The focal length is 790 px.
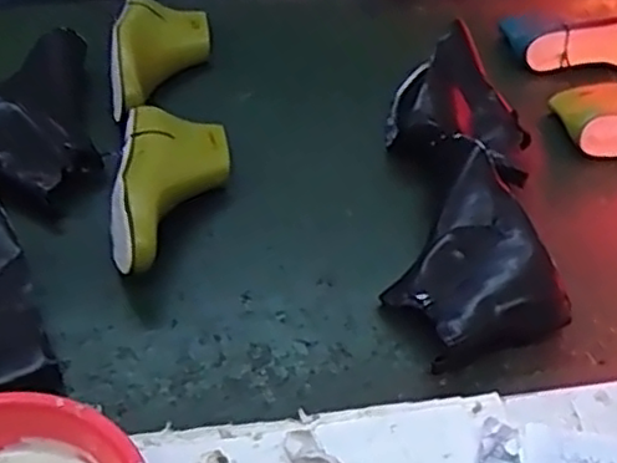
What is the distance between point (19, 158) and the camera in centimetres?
82.9

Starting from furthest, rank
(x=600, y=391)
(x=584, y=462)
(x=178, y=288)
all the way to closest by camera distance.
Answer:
(x=178, y=288), (x=600, y=391), (x=584, y=462)

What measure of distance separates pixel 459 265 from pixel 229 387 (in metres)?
0.245

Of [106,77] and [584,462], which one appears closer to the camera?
[584,462]

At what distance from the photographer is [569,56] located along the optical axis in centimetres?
106.1

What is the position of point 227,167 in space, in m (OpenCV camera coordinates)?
(-0.086, -0.068, 0.845)

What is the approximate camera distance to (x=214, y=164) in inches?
32.63

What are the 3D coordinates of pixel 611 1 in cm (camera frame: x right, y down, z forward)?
(48.8, -36.9, 125.8)

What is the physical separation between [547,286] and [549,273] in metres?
0.016

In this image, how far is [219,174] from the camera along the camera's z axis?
831 mm

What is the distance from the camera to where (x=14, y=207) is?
815 millimetres

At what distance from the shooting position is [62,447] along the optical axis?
0.563m

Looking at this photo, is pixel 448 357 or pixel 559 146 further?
pixel 559 146

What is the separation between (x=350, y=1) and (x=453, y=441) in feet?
2.633

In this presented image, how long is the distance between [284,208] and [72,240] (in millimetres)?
219

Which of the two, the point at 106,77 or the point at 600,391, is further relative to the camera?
the point at 106,77

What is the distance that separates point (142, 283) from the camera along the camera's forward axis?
779 millimetres

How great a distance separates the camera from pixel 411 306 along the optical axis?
727 mm

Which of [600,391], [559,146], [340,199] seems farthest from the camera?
[559,146]

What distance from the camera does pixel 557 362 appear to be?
2.347ft

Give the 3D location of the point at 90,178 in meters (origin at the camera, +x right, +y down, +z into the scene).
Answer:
(-0.232, -0.056, 0.858)

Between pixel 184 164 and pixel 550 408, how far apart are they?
0.427 meters

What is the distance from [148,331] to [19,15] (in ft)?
2.164
